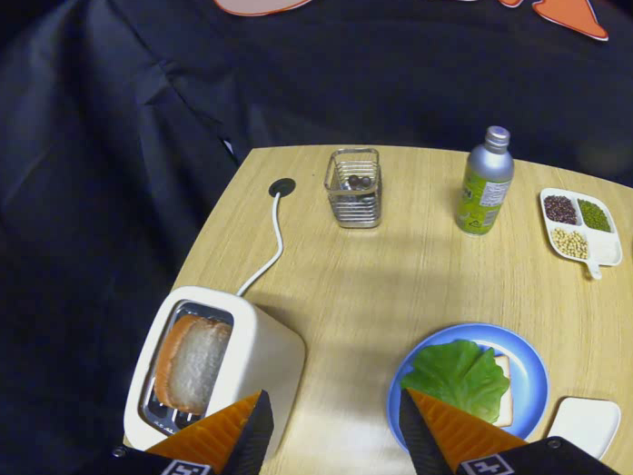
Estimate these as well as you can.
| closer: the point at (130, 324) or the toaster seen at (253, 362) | The toaster seen at (253, 362) |
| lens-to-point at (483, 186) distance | 32 cm |
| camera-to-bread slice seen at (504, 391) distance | 25 cm |
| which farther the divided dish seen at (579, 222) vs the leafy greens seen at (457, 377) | The divided dish |
